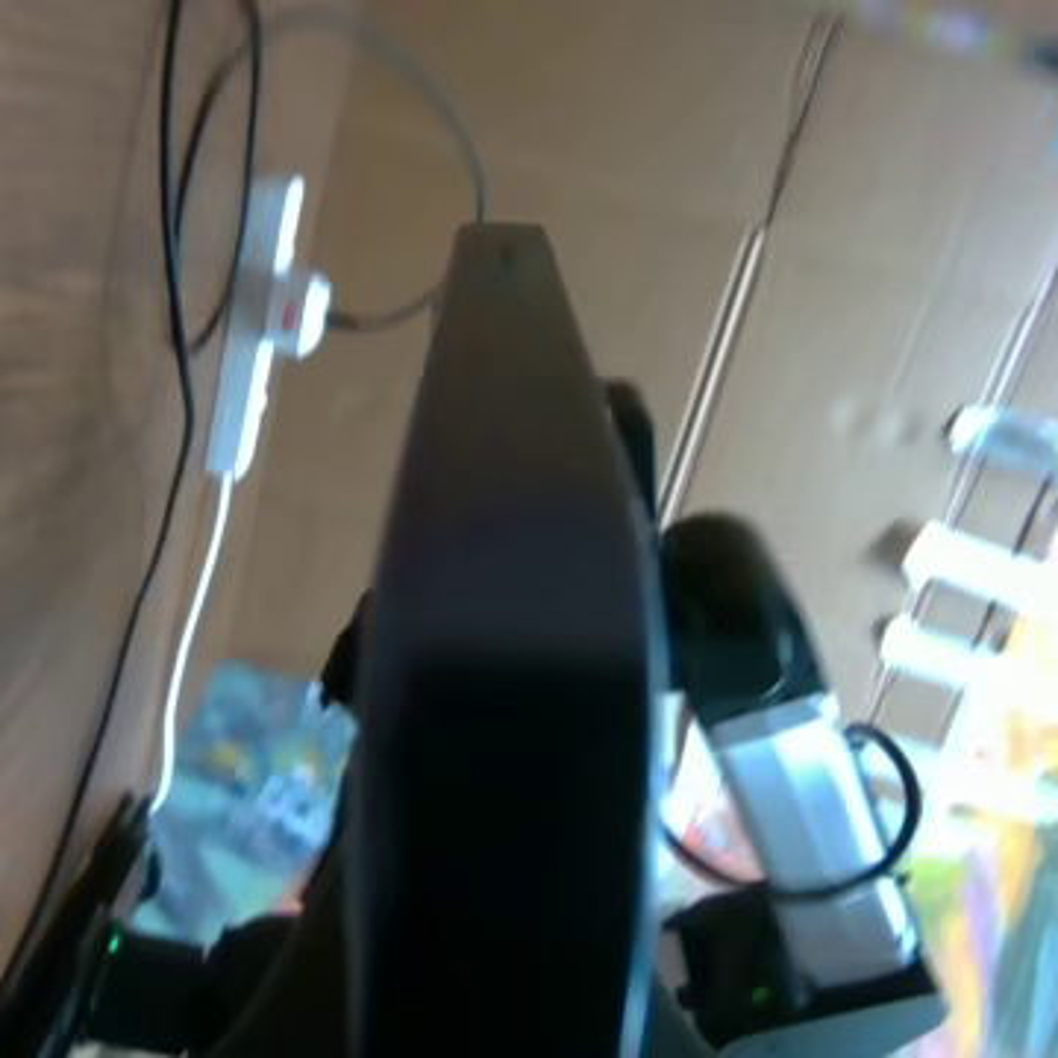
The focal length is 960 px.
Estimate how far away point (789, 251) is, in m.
0.981
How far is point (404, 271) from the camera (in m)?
0.987
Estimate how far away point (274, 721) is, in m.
1.133
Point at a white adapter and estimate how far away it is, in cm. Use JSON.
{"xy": [283, 298], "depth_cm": 62.1}
